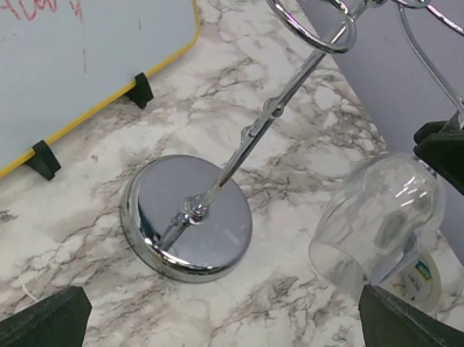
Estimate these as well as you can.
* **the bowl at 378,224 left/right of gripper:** right
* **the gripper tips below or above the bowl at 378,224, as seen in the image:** below
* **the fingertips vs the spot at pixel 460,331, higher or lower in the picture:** higher
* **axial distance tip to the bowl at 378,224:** 4.2in
